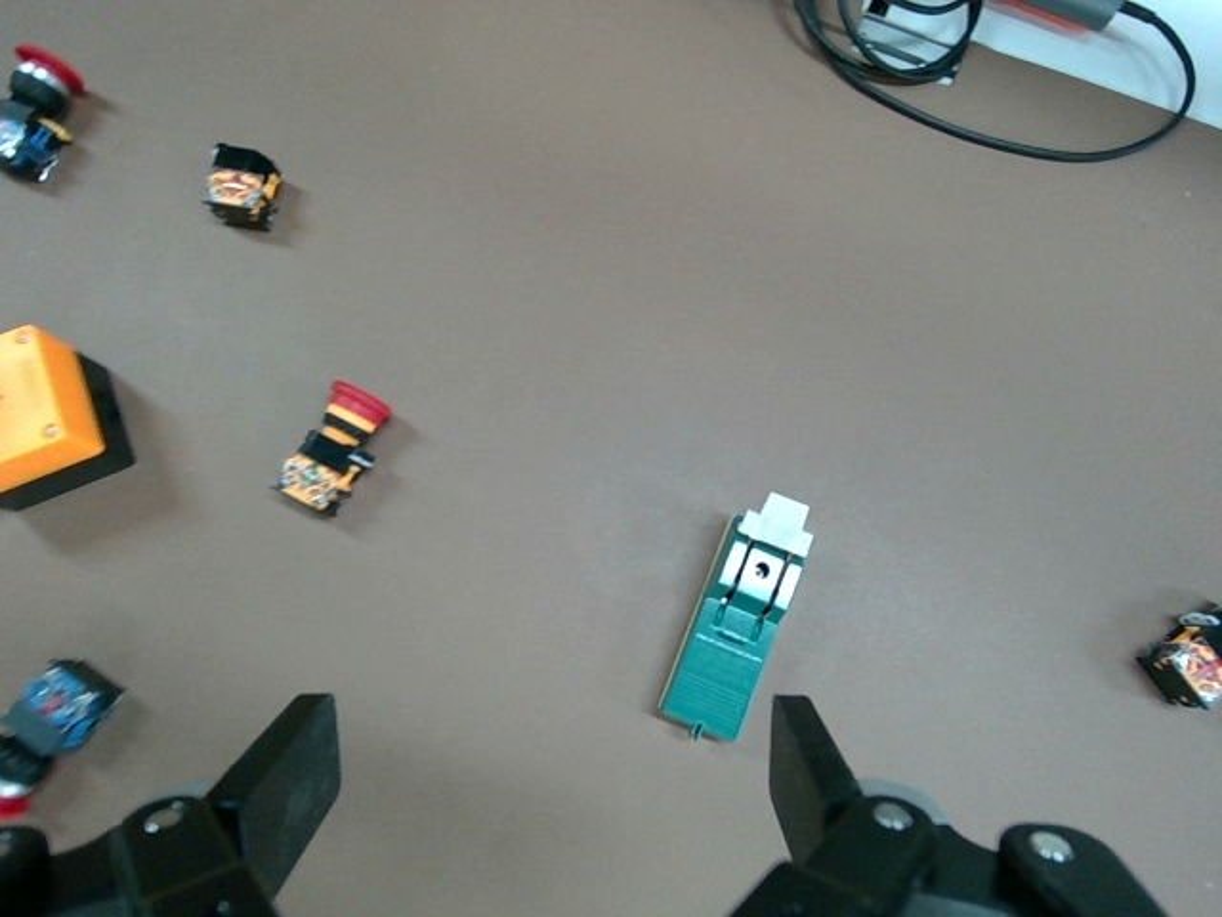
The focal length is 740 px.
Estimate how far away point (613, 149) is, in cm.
51.0
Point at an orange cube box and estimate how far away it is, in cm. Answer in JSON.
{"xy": [65, 440], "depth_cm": 39.4}
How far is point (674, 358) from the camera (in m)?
0.48
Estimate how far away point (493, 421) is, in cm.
46.4
